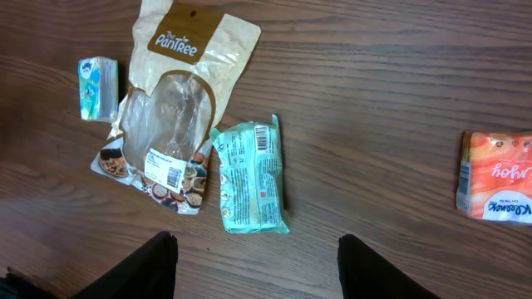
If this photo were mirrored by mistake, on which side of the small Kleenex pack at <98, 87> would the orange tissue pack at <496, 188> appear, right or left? Left
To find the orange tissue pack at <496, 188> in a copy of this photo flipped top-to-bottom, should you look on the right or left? Right
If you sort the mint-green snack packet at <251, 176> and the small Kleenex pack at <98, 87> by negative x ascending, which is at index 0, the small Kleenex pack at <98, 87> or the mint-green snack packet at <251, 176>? The mint-green snack packet
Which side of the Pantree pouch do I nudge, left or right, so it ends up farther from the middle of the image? Right
